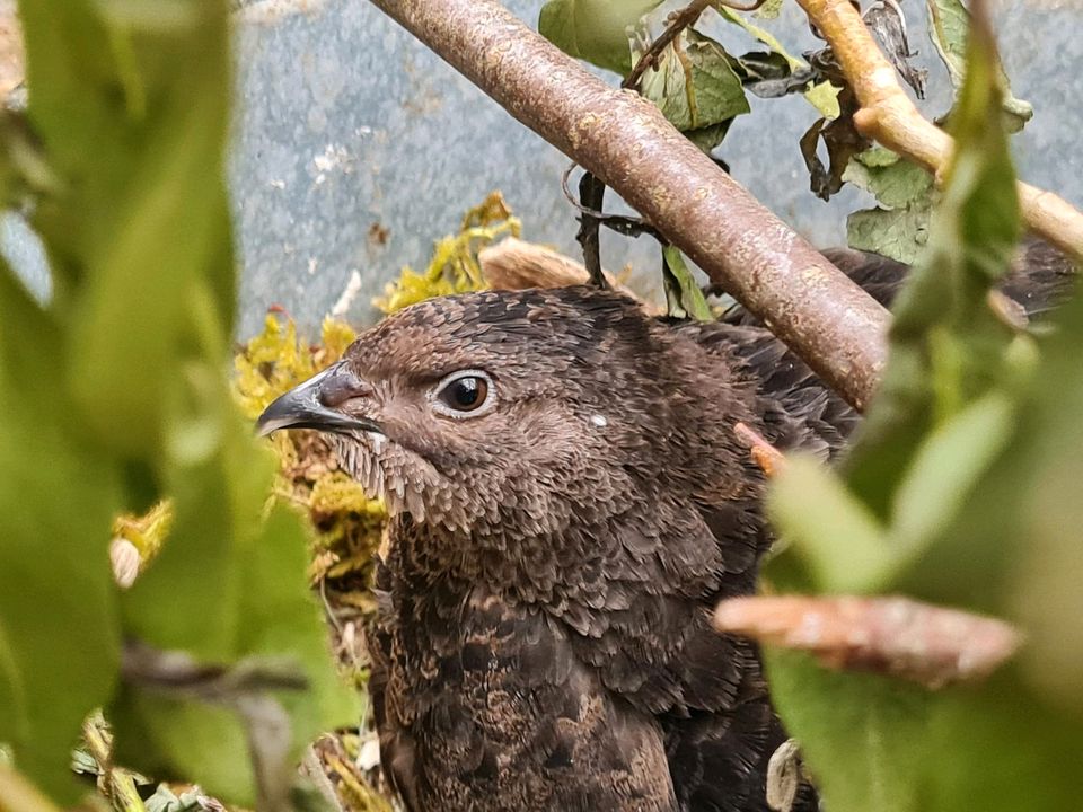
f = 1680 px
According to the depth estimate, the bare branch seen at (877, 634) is 0.140m from the camera.
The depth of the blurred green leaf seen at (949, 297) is 0.146m.
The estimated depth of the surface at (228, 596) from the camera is 0.153m.
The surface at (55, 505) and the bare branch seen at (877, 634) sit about 0.073m from each other.
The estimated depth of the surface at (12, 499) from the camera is 0.150m.
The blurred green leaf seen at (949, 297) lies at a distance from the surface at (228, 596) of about 0.070m.
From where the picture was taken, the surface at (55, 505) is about 0.150m away.
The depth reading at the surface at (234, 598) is 0.153m.
